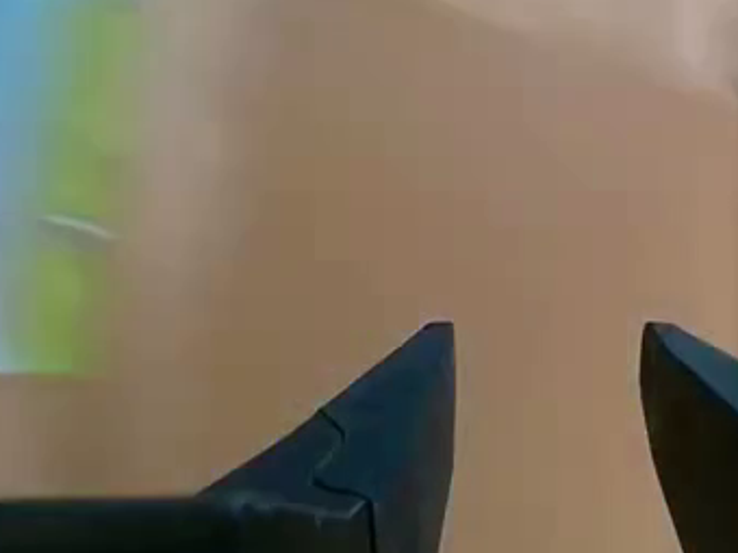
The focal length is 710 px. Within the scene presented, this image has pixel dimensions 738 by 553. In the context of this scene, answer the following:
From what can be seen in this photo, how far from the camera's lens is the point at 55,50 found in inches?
12.41

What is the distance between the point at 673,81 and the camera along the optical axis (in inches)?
15.20

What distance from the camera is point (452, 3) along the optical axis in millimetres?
359

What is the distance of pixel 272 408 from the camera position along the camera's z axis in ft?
1.042

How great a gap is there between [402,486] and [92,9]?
1.024 ft

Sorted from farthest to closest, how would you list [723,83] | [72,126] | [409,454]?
[723,83] → [72,126] → [409,454]

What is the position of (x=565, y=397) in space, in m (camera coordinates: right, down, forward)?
(0.100, 0.062, 0.348)

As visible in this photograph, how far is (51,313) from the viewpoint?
30.4 cm

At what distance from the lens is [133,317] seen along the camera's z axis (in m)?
0.310

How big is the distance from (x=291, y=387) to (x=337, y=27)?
17.3cm

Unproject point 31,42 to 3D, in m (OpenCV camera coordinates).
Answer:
(-0.139, -0.099, 0.313)

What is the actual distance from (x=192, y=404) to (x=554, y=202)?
199 mm

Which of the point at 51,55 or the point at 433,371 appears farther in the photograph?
the point at 51,55

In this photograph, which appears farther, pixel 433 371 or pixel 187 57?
pixel 187 57

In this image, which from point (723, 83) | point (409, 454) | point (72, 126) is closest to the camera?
point (409, 454)

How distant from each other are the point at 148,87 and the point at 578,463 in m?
0.269

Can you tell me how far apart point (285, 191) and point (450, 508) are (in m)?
0.165

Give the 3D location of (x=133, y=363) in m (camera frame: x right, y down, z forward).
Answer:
(-0.094, 0.035, 0.308)

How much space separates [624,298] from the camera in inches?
14.27

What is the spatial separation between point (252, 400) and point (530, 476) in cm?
13.7

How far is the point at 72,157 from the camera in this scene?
1.024 feet

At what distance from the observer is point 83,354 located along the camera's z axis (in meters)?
0.305

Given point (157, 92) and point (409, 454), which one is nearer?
point (409, 454)
